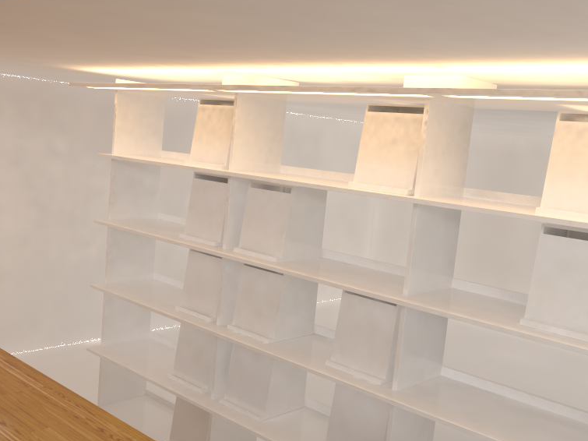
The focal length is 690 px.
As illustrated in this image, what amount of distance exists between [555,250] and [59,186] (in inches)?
140

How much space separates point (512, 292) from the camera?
2.35 meters

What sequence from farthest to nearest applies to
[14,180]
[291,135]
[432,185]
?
[291,135]
[14,180]
[432,185]

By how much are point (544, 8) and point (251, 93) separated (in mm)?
1692

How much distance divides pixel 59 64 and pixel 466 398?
226 centimetres

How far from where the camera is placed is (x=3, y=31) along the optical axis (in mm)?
2109

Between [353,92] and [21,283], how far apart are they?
3.19 m

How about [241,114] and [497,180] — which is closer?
[241,114]

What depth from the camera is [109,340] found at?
356cm

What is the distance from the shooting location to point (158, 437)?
3279mm

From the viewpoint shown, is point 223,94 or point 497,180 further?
point 497,180

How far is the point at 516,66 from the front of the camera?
1892mm

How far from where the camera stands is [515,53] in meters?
1.66

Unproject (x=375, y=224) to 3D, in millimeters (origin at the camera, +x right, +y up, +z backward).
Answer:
(871, -38, -7387)

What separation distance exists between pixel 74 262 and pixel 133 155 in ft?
5.39

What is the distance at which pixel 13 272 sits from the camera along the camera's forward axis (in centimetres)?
450

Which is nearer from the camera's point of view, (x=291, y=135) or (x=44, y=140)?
(x=44, y=140)

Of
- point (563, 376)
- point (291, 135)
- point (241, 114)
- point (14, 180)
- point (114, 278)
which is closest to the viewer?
point (241, 114)

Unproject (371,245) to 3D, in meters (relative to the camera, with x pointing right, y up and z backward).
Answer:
(0.83, -0.27, -7.43)

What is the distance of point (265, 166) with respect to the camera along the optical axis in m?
2.99

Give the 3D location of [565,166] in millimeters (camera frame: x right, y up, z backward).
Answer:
(767, 153, -1974)

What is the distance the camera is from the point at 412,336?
235cm

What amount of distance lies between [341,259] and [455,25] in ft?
5.15
